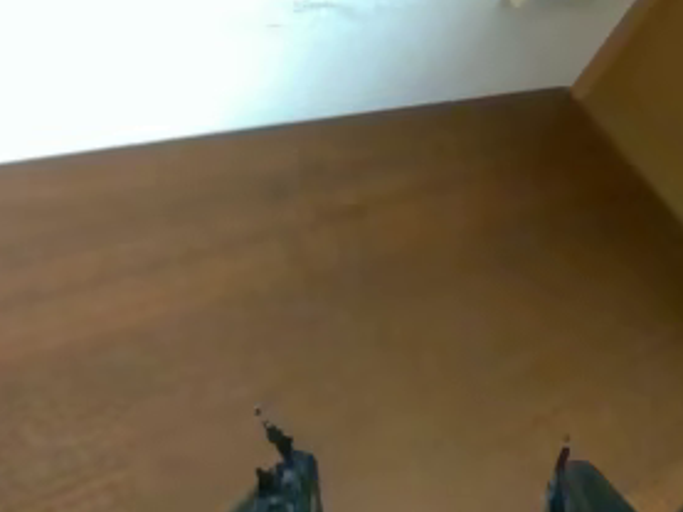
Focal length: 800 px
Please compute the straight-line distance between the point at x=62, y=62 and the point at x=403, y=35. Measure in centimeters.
Roughly 28.9 cm.
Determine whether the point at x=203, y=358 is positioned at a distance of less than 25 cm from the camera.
No.
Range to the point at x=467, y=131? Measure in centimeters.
Roughly 81.5 cm.
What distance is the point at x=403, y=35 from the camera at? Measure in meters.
Roughly 0.696 m.
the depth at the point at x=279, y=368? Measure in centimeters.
Roughly 56.3 cm.
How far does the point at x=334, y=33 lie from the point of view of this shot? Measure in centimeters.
Roughly 64.7 cm.
